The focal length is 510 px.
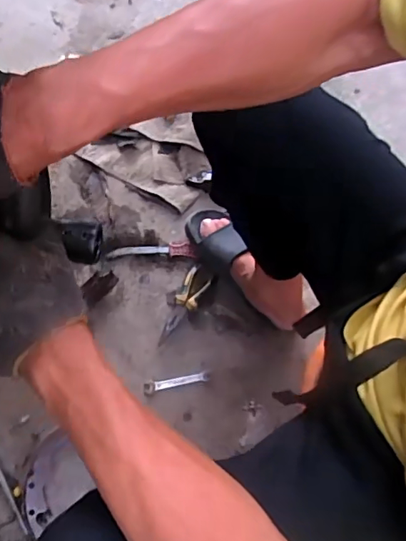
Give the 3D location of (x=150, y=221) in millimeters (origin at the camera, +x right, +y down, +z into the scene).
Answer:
(-106, -98, 1016)

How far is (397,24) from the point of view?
33.3 cm

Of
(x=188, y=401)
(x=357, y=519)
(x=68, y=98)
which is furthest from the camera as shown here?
(x=188, y=401)

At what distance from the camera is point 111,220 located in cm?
100.3

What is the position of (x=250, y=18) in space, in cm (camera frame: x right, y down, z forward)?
(3.0, -16.1, 32.7)

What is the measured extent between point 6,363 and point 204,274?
60.3 cm

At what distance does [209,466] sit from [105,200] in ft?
2.355

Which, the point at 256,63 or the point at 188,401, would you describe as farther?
the point at 188,401

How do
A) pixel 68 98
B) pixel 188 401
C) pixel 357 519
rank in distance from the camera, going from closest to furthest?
1. pixel 68 98
2. pixel 357 519
3. pixel 188 401

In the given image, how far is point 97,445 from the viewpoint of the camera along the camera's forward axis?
368 millimetres

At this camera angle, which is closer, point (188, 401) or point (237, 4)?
point (237, 4)

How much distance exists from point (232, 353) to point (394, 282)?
41.8 cm

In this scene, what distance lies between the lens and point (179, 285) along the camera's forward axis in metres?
0.977

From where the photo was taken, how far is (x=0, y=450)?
2.636 feet

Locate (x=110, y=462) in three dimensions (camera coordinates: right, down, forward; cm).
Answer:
(-6.6, 13.5, 36.2)

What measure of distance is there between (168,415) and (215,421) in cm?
8.0

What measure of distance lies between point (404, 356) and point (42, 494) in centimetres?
59.9

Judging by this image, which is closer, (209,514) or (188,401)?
(209,514)

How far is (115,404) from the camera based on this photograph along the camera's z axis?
1.237ft

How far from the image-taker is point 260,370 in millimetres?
917

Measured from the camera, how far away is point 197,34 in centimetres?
32.9

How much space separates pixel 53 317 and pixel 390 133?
101.0 centimetres

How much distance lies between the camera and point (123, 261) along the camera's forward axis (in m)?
0.964
